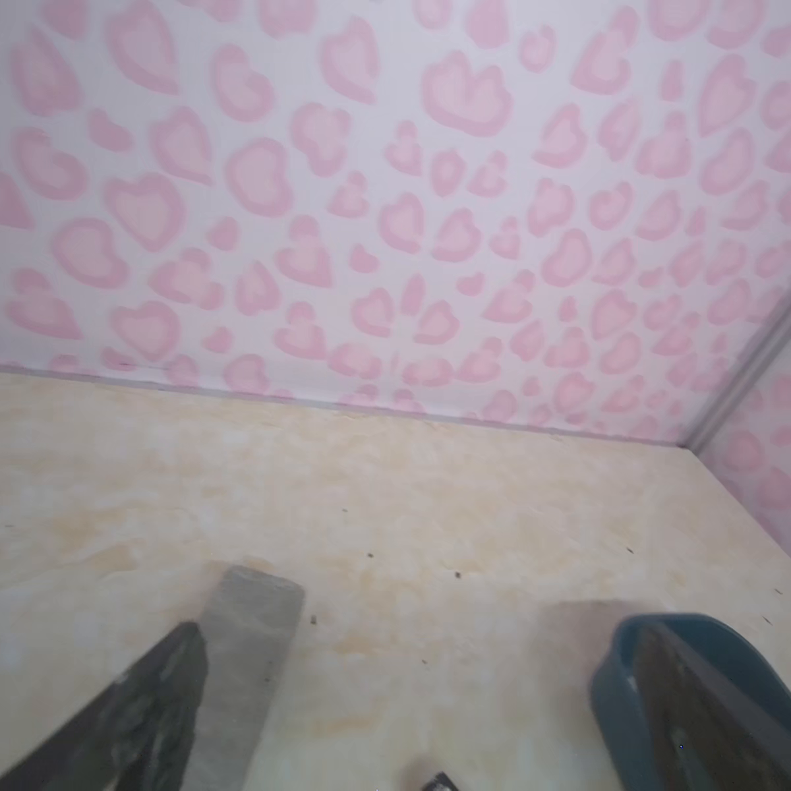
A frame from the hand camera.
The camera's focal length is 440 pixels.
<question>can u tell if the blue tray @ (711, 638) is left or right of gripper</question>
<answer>Looks like right.</answer>
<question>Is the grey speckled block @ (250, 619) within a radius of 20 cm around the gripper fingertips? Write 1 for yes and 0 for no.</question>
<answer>0</answer>
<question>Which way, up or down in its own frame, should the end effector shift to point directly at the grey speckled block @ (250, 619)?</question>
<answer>The gripper should go down.</answer>
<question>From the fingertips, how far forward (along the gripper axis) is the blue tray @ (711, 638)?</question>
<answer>Around 0.203 m forward.</answer>
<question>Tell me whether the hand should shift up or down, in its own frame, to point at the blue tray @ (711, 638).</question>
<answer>Go down.</answer>
